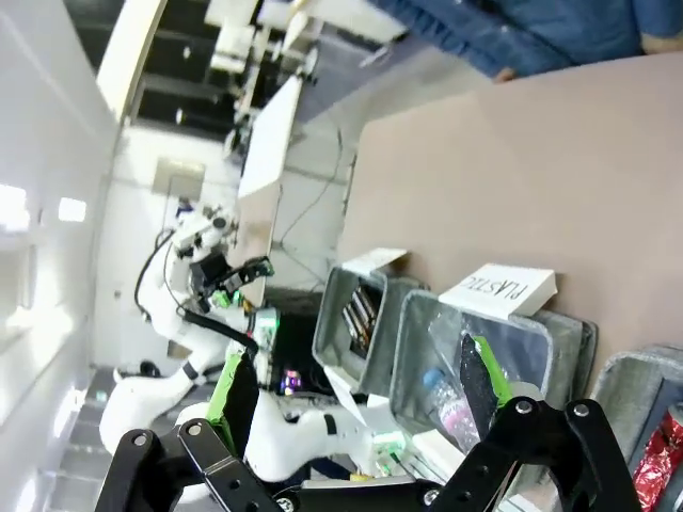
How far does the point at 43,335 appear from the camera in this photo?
9.479 feet

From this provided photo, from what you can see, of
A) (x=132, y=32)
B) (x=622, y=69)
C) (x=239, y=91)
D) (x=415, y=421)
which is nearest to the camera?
(x=622, y=69)

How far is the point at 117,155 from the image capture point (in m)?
4.928

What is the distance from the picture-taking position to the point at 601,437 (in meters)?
0.076

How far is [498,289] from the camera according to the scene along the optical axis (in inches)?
18.27

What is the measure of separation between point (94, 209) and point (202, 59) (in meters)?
2.667

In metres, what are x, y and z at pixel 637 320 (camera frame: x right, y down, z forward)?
(0.330, 0.064, 0.342)

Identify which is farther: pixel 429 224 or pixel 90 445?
pixel 90 445

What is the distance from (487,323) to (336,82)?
3.698m

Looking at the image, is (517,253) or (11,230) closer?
(517,253)

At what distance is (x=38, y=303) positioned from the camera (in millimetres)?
2786

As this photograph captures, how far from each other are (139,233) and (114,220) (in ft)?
1.381

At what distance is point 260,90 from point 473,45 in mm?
4997

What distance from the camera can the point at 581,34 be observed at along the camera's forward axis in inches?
15.66

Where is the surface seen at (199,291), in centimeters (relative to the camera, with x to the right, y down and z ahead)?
(-25.8, 5.2, 67.2)

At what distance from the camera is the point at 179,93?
200.99 inches

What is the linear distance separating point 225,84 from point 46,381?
464.4 centimetres

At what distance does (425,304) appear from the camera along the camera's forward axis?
59.9 cm

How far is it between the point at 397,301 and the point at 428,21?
0.487 m

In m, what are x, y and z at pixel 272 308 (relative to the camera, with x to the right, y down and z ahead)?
(-0.355, 0.236, 1.981)

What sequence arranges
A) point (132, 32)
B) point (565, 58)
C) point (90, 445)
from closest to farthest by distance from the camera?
point (565, 58) < point (90, 445) < point (132, 32)

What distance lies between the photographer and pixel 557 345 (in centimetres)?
34.9

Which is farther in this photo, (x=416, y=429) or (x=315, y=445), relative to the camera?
(x=315, y=445)
